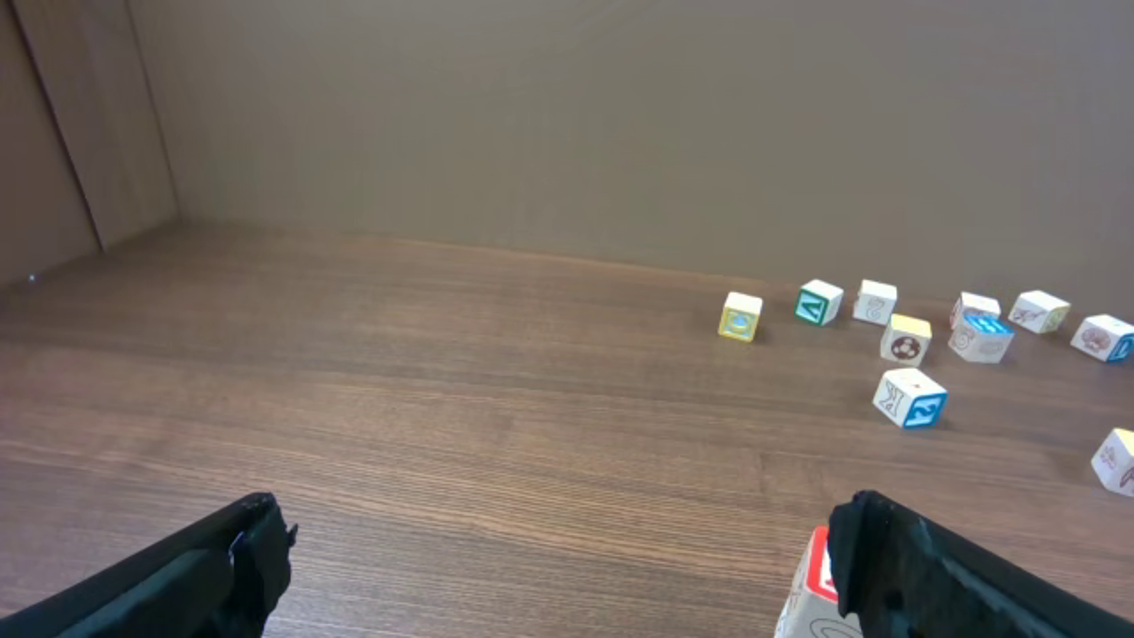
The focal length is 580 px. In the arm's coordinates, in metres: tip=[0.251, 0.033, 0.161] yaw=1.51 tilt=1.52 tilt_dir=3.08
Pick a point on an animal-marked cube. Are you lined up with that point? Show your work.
Animal-marked cube: pixel (911, 397)
Where the gripper would land if it went straight down: below the image
Gap right in the image ≈ 0.250 m
Gap up in the image ≈ 0.255 m
Image right, in the arm's axes = (cos(yaw), sin(yaw)) = (cos(1.51), sin(1.51)) = (0.061, 0.998)
Image up, in the arm's axes = (-sin(yaw), cos(yaw)) = (-0.998, 0.061)
Move = gap right · image right + gap up · image up = 0.250 · (0.061, 0.998) + 0.255 · (-0.998, 0.061) = (-0.239, 0.265) m
Goal = tip + move = (0.251, 0.033) + (-0.239, 0.265) = (0.012, 0.298) m
Length of the move = √((-0.239)² + 0.265²) = 0.357 m
Lined up (within 0.02 m)? 0.357 ≥ 0.02, so no
